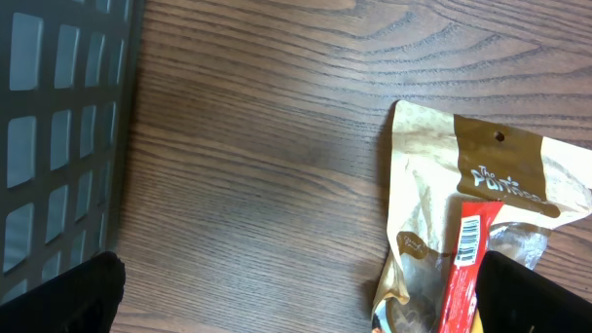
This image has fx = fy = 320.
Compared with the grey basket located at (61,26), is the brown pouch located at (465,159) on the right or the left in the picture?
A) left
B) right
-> B
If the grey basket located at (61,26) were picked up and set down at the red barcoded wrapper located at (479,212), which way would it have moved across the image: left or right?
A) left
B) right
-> B
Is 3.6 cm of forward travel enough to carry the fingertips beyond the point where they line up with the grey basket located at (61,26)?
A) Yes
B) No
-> B
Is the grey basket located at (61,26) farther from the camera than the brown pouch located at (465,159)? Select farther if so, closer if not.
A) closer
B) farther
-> A
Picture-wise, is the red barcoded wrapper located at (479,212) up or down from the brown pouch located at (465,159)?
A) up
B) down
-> B
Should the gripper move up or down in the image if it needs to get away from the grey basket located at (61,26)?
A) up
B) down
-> B
